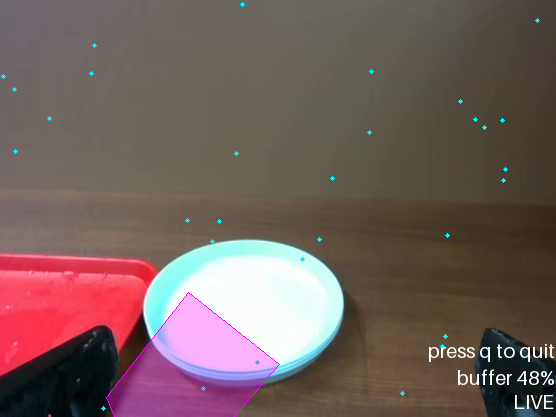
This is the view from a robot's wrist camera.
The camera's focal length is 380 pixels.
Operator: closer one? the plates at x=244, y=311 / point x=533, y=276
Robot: The plates at x=244, y=311.
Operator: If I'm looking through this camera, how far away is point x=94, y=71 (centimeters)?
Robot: 56.6 cm.
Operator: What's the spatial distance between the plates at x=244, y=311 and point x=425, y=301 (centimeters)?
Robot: 18.8 cm.
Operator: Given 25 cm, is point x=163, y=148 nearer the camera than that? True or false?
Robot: False.
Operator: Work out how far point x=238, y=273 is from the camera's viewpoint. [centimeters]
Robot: 41.1 cm.
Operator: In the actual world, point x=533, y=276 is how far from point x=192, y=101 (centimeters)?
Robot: 51.6 cm.
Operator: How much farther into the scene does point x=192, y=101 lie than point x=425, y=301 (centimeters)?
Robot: 18.8 cm.
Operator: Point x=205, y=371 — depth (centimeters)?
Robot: 28.5 cm.
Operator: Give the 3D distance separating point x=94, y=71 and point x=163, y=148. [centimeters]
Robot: 14.7 cm.
